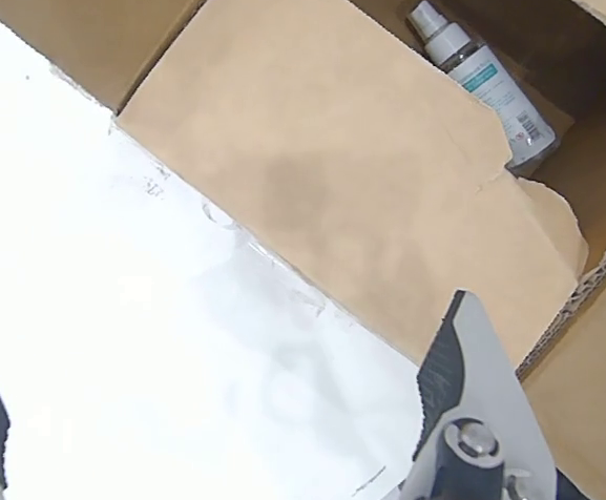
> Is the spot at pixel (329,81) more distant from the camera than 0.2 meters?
yes
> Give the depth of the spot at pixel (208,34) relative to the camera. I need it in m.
0.240 meters
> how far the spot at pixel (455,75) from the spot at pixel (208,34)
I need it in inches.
8.0 inches
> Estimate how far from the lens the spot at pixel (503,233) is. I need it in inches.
10.6 inches
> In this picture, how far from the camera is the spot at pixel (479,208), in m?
0.268 meters
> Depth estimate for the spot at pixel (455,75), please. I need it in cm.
37.7 centimeters
